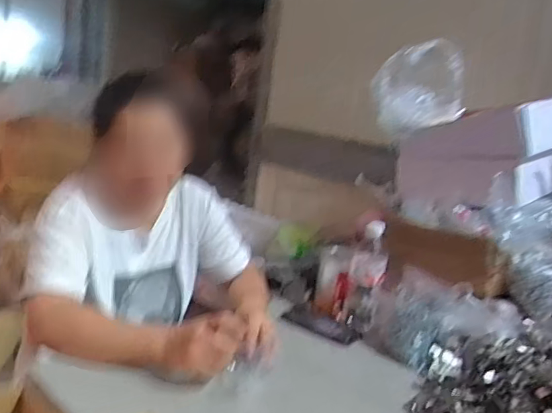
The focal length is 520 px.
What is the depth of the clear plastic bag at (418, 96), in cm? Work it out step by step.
Edge pixels: (406, 45), (406, 137)
Actual size ≈ 20.8 cm
Apparent size = 137 − 45 = 92 px
Depth = focal length × actual size ÷ apparent size = 520 × 20.8 ÷ 92 = 117.6 cm
